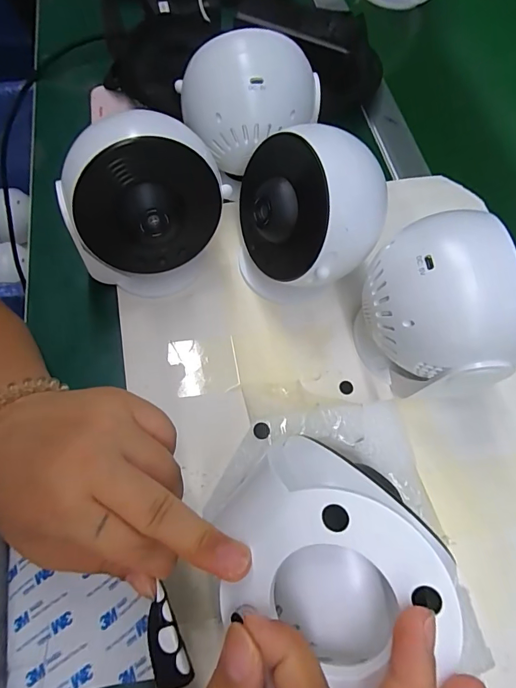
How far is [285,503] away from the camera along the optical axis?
16.4 cm

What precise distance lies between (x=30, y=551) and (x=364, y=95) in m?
0.49

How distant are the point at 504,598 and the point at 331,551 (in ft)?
0.58

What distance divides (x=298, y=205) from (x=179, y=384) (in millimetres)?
153

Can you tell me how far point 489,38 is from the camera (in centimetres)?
62.3

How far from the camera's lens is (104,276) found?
31.8 centimetres

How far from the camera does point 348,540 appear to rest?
0.16 m

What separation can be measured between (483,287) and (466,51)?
0.63 metres

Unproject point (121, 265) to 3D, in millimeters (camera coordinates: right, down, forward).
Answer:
(-99, -57, 287)

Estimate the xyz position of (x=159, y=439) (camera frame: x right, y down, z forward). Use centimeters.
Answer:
(-4.8, 4.6, 19.7)

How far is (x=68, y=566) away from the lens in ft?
0.60

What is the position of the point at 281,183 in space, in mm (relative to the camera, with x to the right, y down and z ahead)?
(14, -107, 267)

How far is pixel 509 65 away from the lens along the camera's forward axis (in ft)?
2.24

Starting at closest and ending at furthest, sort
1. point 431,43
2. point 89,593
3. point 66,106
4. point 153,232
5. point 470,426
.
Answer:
1. point 89,593
2. point 153,232
3. point 470,426
4. point 66,106
5. point 431,43

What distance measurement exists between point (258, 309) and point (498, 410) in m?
0.19

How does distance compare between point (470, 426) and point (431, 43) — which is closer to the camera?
point (470, 426)

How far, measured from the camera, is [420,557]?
0.15 metres

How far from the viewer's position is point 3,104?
2.134 ft

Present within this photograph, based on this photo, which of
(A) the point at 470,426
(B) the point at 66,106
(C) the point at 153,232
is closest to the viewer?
(C) the point at 153,232

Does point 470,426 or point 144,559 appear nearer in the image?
point 144,559

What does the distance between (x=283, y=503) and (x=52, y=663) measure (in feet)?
0.56

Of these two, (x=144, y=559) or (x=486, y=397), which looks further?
(x=486, y=397)

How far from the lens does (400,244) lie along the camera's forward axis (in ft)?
0.85
